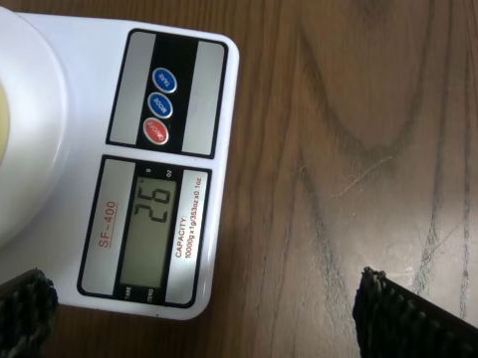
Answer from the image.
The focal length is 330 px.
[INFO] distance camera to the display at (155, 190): 6 inches
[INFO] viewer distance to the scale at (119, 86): 7 inches
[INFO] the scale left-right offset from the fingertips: left: 2 inches
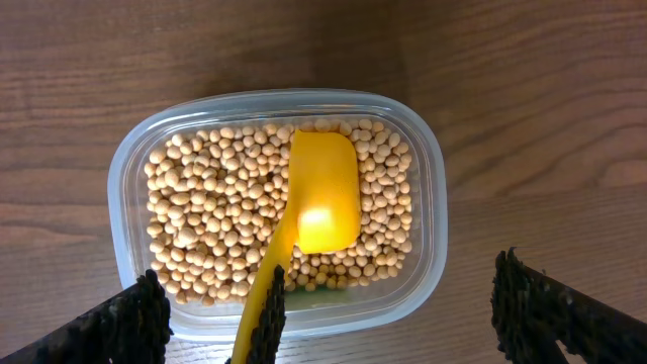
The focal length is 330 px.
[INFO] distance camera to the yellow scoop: 6 inches
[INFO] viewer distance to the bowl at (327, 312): 7 inches
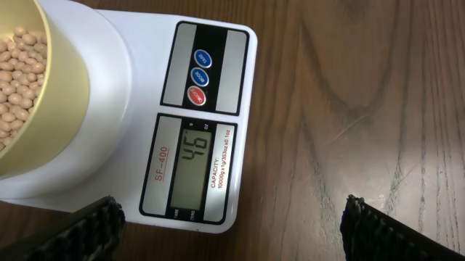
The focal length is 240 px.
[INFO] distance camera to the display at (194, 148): 6 inches
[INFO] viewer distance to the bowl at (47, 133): 5 inches
